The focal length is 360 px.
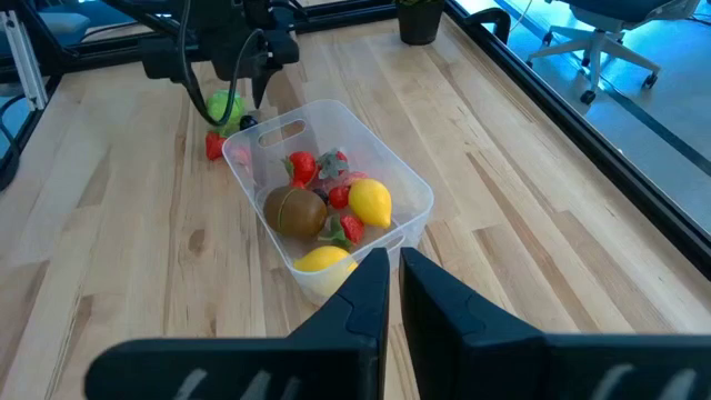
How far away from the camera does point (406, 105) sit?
535mm

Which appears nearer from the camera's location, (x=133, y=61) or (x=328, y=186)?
(x=328, y=186)

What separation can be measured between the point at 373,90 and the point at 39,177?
472 mm

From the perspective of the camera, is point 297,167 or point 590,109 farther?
point 590,109

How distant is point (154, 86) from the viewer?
1.964ft

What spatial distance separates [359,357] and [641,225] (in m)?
0.456

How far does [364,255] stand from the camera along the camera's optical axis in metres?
0.276

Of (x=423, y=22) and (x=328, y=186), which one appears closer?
(x=328, y=186)

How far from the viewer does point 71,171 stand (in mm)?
473

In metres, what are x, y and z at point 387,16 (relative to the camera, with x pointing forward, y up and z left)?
(0.720, 0.366, -0.049)

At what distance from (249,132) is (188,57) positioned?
0.134 meters

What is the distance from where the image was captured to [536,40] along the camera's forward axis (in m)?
2.313

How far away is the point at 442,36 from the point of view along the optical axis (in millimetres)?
668

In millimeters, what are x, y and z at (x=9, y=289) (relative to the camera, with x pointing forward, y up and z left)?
(364, -91, 359)

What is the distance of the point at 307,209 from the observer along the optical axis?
0.355m

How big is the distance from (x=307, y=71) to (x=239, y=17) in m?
0.212

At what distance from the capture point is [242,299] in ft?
1.143

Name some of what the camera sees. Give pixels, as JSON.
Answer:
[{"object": "clear tupperware", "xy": [333, 111]}]
